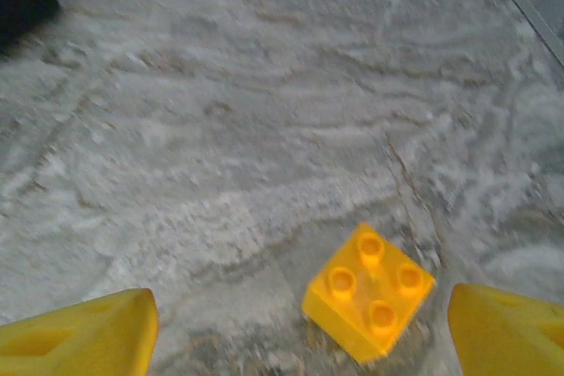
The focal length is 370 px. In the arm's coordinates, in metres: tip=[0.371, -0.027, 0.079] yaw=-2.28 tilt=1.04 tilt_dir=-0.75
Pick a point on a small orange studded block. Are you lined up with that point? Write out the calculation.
Small orange studded block: pixel (370, 292)
Spot straight below the gripper: (293, 343)
Gap right in the image: about 0.024 m
Gap up in the image: about 0.010 m
Image right, in the arm's axes = (cos(yaw), sin(yaw)) = (cos(-2.28), sin(-2.28)) = (-0.651, -0.759)
Image up, in the arm's axes = (-sin(yaw), cos(yaw)) = (0.759, -0.651)
Move = gap right * image right + gap up * image up = 0.024 * (-0.651, -0.759) + 0.010 * (0.759, -0.651) = (-0.008, -0.025) m
Goal = tip + move = (0.371, -0.027) + (-0.008, -0.025) = (0.363, -0.052) m
Length of the move = sqrt((-0.008)^2 + (-0.025)^2) = 0.026 m
Lined up (within 0.02 m)? 0.026 >= 0.02, so no
